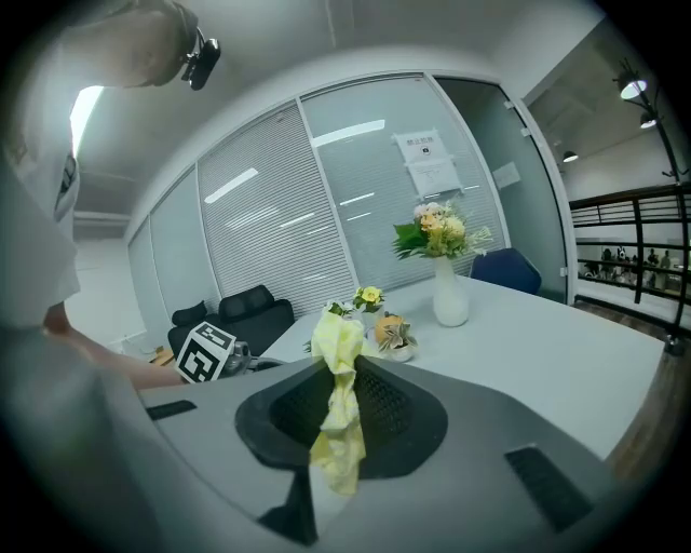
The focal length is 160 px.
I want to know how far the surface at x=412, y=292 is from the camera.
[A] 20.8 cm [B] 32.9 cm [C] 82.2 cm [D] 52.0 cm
[C] 82.2 cm
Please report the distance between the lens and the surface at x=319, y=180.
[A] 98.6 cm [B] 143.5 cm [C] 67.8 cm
[A] 98.6 cm
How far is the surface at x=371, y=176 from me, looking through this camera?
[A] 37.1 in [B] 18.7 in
[A] 37.1 in
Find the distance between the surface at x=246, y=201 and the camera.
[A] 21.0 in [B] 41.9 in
[B] 41.9 in
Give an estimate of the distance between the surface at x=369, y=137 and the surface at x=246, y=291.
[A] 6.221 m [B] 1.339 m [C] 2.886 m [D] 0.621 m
[B] 1.339 m
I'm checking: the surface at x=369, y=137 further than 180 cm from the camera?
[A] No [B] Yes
[A] No
